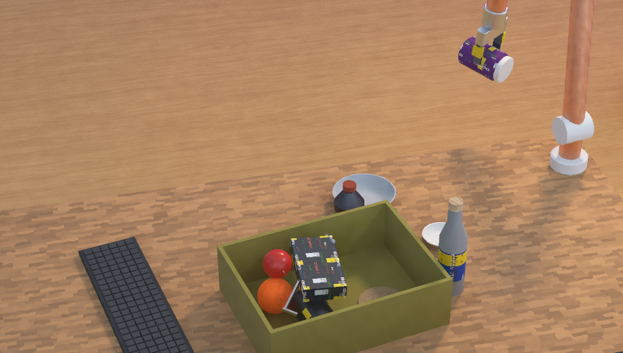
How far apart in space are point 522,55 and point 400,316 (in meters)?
2.715

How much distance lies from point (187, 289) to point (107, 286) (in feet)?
0.562

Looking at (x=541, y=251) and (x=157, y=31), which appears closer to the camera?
(x=541, y=251)

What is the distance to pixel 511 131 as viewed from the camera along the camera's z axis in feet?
15.393

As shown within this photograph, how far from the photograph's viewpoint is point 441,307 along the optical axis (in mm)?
2654

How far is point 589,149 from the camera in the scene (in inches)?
180.77

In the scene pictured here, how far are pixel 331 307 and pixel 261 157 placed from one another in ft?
6.441

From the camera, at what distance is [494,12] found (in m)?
3.307

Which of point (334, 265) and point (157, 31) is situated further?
point (157, 31)

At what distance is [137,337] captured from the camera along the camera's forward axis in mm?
2641

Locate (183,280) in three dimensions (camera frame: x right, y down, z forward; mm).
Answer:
(-279, 226, 2813)

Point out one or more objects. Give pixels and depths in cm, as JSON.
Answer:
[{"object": "jar", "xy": [490, 61], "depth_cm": 339.0}, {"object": "keyboard", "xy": [133, 299], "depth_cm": 273.6}]

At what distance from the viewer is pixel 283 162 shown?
454.0cm

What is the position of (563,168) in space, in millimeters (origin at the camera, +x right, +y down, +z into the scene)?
(609, -20, 3116)

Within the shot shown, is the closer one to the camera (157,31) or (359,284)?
(359,284)

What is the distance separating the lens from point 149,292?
108.66 inches

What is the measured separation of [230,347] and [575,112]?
1020 mm

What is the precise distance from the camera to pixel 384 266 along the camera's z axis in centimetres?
284.3
